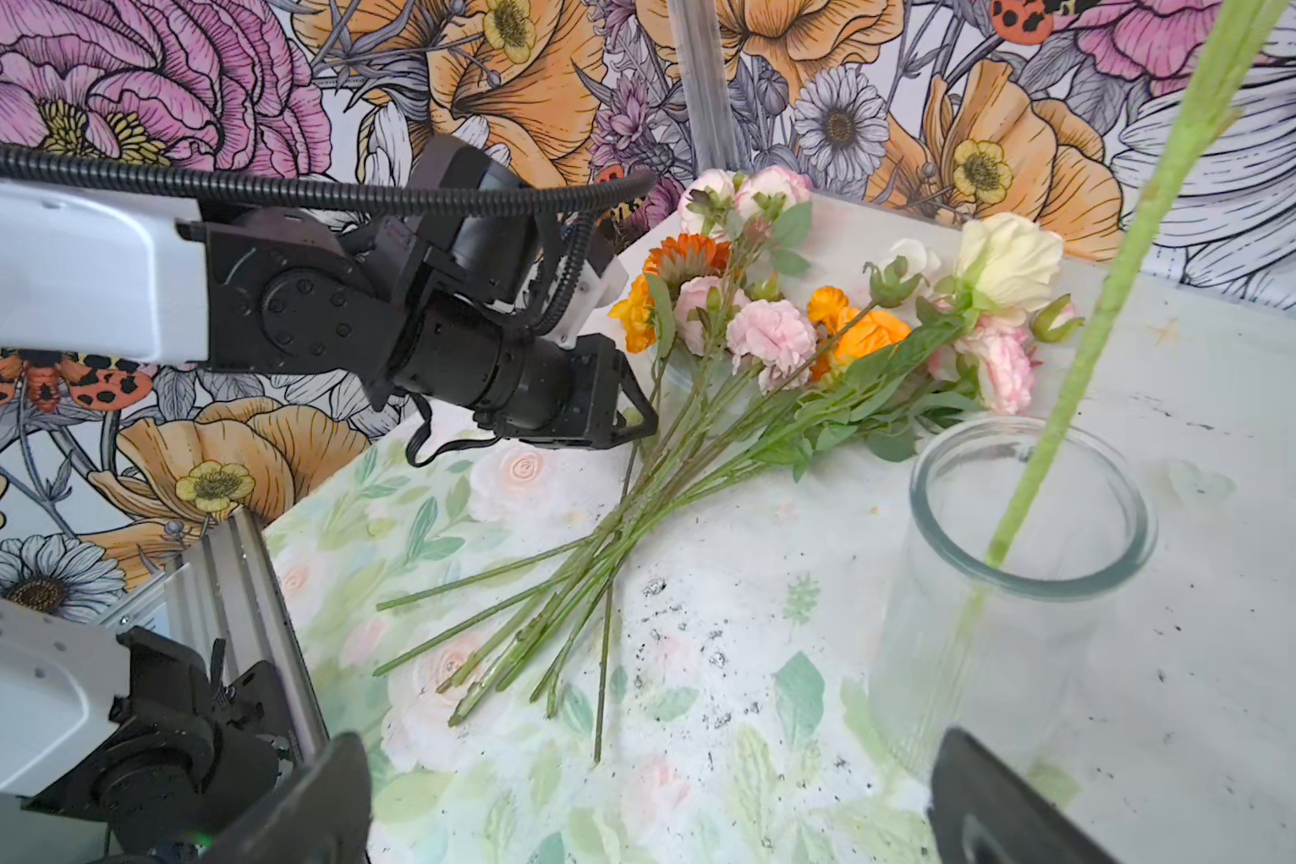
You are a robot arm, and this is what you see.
Q1. If the items were listed from top to bottom as they appear in the image, would the pink flower near (769,332) come after the vase?
A1. no

Q2. Of the two ends of the x-interval covering the vase and the pink flower near (769,332), which, left or right, is set by the pink flower near (769,332)?
A2. left

Q3. If a ripple spread out evenly in all directions from the camera, which object would it pass first, the pink flower near (769,332) or the vase?
A3. the vase

Q4. Does the vase come before or after the image centre in a right-to-left scan?
A4. before

